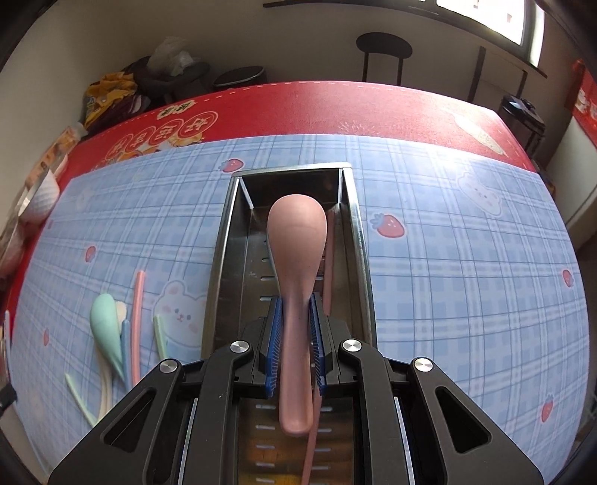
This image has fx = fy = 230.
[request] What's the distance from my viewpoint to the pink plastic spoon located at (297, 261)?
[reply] approx. 12.7 cm
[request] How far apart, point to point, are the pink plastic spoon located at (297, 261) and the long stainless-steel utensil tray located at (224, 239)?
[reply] approx. 5.4 cm
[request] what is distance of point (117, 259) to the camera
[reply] approx. 20.2 cm
